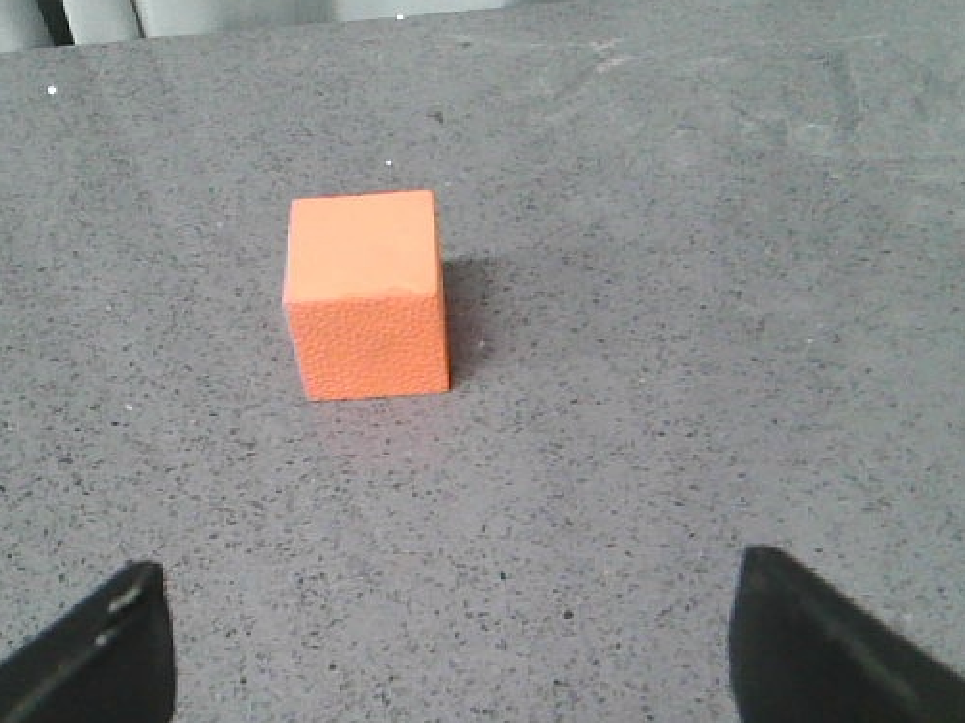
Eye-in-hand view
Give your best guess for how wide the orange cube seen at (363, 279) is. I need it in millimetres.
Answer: 59
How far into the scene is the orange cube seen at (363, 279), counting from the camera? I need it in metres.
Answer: 0.359
